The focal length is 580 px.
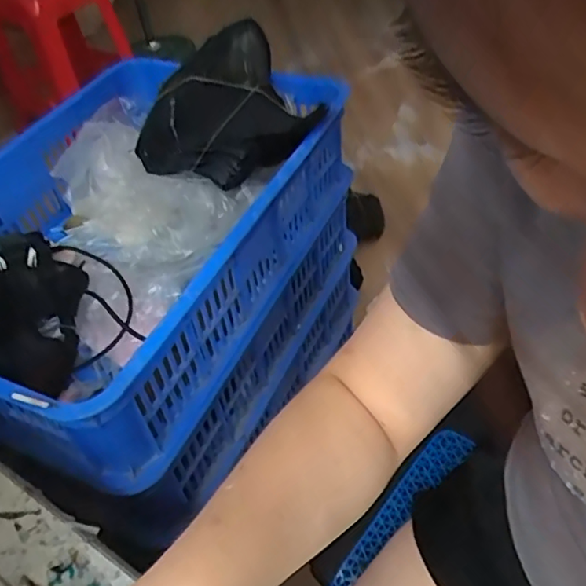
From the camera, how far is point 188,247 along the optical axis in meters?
0.800

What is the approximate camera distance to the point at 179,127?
0.730m

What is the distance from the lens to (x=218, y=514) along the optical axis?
0.265 meters

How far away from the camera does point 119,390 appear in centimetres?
49.3

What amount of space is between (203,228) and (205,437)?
281mm

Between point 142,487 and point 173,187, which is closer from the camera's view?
point 142,487

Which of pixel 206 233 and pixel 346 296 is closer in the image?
pixel 206 233

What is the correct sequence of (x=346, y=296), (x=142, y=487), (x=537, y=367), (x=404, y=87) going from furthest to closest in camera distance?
(x=404, y=87) > (x=346, y=296) > (x=142, y=487) > (x=537, y=367)

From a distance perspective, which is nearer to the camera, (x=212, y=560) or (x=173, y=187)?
(x=212, y=560)

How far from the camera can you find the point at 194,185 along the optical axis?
750 mm

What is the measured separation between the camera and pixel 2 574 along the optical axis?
1.362ft

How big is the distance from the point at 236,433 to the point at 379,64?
1.786m

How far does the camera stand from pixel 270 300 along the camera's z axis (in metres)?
0.727

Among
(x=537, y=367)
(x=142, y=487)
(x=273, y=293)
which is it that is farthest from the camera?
(x=273, y=293)

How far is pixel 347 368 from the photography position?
0.380 meters

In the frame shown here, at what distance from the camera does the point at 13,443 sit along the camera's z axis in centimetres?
63.2

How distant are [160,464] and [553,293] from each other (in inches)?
17.48

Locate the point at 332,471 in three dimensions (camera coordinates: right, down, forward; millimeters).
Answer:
(21, 97, 315)

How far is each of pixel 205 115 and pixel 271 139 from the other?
0.088 m

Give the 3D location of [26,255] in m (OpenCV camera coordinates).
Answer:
(-0.315, -0.044, 0.688)

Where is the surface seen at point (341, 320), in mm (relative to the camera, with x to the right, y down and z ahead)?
(86, 50, 1039)

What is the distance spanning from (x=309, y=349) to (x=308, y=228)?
23.8 cm

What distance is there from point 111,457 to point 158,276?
267mm
